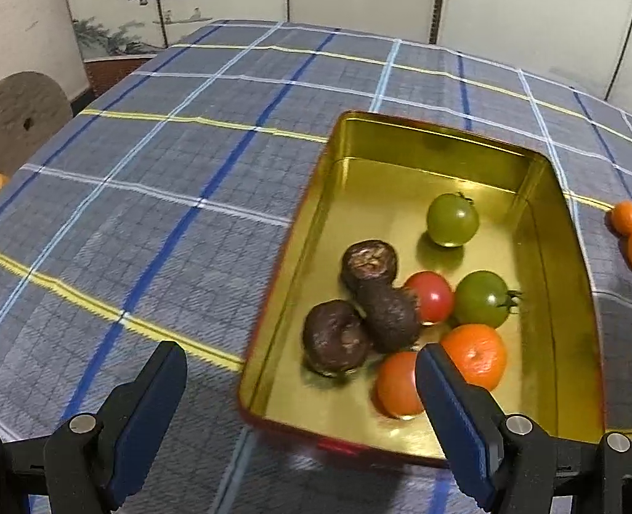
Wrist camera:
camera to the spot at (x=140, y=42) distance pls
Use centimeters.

Approx. 118.8cm.

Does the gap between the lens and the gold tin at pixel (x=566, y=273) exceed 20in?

No.

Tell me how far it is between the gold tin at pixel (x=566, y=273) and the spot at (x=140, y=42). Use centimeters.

Approx. 154.6cm.

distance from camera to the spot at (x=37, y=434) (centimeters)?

Approx. 15.9cm.

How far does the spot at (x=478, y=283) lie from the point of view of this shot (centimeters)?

Approx. 19.9cm.

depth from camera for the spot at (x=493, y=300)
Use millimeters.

Approx. 192mm.

